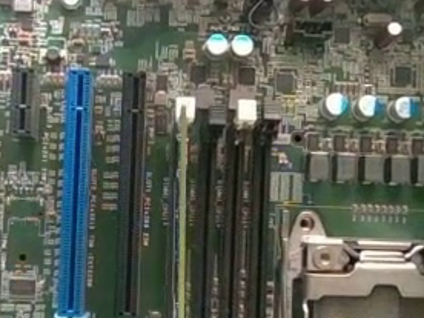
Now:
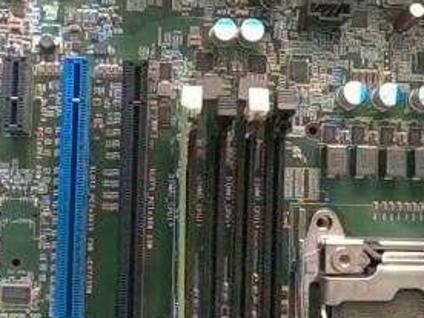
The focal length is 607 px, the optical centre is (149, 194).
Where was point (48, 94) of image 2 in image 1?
[53, 102]
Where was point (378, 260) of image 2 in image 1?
[356, 258]
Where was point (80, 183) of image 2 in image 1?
[83, 185]
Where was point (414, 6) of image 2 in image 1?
[391, 25]
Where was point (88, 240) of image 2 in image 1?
[89, 237]
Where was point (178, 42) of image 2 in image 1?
[174, 55]
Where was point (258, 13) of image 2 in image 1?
[248, 29]
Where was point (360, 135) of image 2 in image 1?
[341, 143]
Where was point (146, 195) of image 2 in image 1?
[143, 197]
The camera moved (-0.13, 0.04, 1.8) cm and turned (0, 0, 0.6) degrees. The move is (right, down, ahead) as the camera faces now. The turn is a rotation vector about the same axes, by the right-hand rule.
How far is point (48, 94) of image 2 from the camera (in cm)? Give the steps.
Same point in image 1: (53, 102)
Lens distortion: small
Corrected for the turn = (53, 102) rotated by (0, 0, -0.6) degrees = (52, 103)
Parallax in y = 103 - 94 = 9 px, too small to triangulate
Depth by eye ≈ 21.4 cm
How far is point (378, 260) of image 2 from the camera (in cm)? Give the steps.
Same point in image 1: (356, 258)
Lens distortion: small
Corrected for the turn = (356, 258) rotated by (0, 0, -0.6) degrees = (357, 256)
Parallax in x = 357 - 378 = -21 px
Pixels from centre = 357 - 149 = 208 px
Depth = (focal length · move right - pixels from centre · move ahead) / parallax = (607 · (-0.13) - 208 · 1.8) / (-21) = (-78.91 - 374.4) / (-21) = -453.31 / (-21) = 21.6 cm
